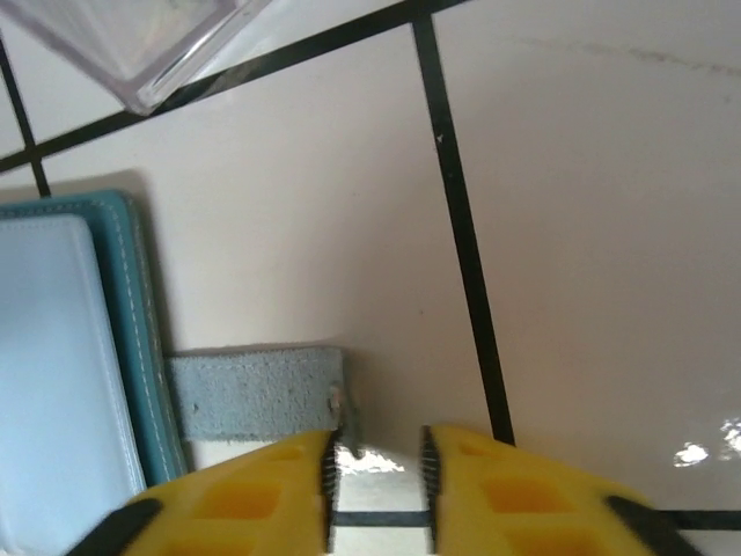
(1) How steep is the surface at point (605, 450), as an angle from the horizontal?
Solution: 0°.
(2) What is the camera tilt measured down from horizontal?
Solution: 70°.
